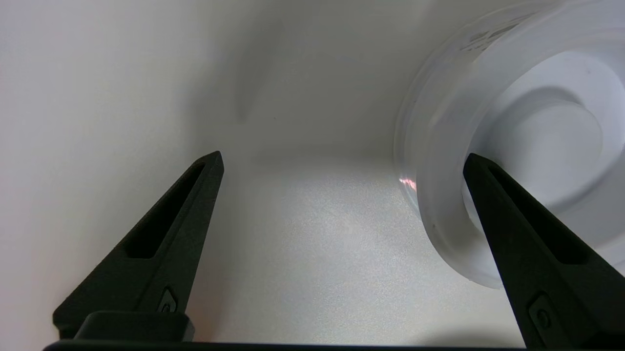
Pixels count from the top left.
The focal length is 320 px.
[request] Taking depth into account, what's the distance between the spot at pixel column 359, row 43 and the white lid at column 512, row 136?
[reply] 0.076 m.
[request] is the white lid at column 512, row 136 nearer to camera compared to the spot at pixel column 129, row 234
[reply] No.
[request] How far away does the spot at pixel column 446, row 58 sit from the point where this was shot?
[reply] 0.135 m.
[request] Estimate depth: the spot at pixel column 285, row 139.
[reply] 0.146 m.
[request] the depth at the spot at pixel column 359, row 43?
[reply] 0.136 m.
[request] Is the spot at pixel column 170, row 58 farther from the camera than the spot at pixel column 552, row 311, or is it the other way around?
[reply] The spot at pixel column 170, row 58.
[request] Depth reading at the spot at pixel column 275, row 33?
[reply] 0.133 m.
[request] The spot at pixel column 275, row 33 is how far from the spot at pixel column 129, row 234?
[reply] 0.096 m.
